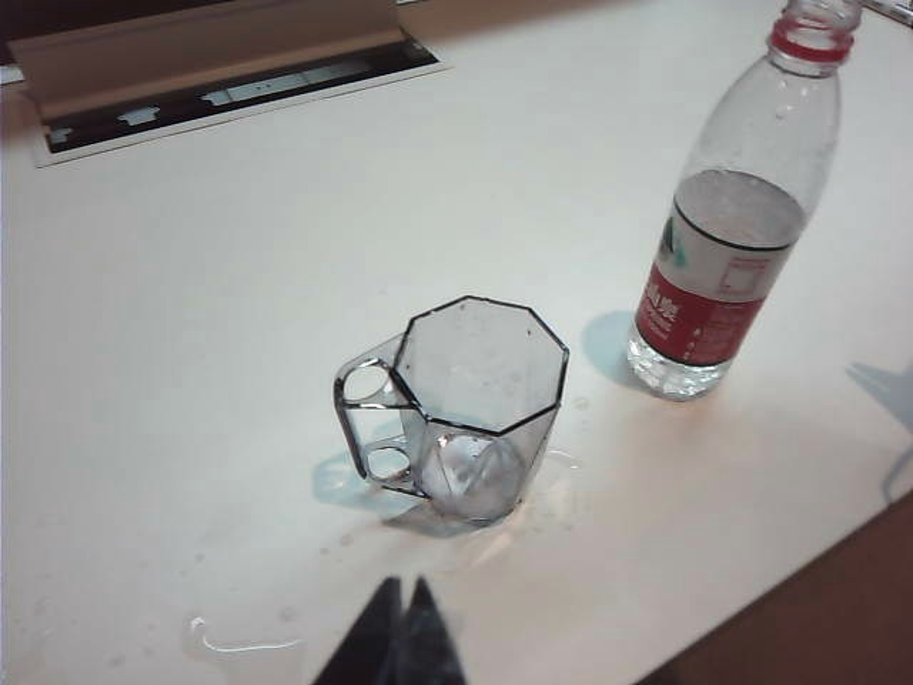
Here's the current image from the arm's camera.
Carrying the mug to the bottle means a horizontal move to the right in the frame.
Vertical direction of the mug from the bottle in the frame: down
